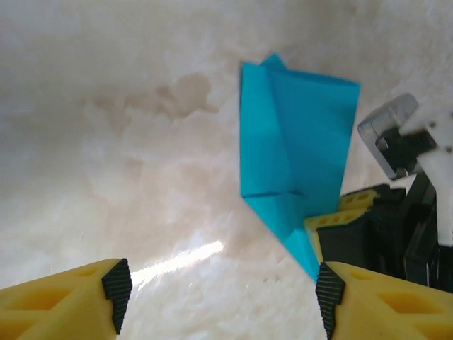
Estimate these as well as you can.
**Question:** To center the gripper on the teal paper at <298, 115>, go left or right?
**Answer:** Right.

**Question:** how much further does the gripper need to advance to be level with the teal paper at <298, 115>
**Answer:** 15.9 cm.

